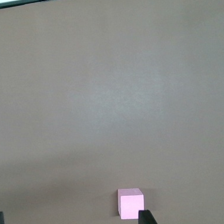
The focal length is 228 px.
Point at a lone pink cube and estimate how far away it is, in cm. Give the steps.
Position in the image: (130, 203)
Endpoints: (130, 189), (131, 219)
Size in the image = √((131 − 130)² + (219 − 189)²) = 30 px
Actual size ≈ 7.7 cm
Distance = focal length × actual size / size in the image = 228 × 7.7 / 30 = 58.5 cm
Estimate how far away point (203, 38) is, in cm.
62.2
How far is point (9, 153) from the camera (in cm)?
63.9
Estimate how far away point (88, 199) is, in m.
0.64
